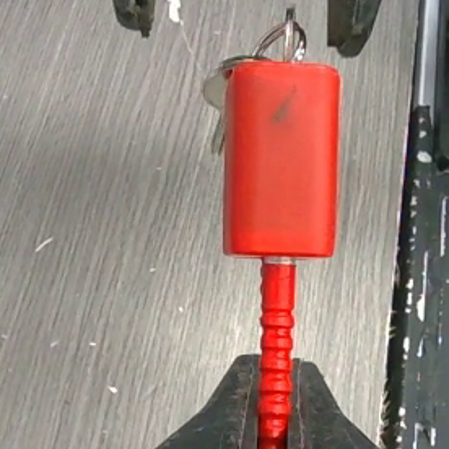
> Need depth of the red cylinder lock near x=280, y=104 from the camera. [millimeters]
Approx. 99 millimeters.
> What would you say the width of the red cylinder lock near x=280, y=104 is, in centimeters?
Approx. 1.8 centimeters.
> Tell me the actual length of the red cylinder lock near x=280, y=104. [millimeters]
Approx. 30 millimeters.
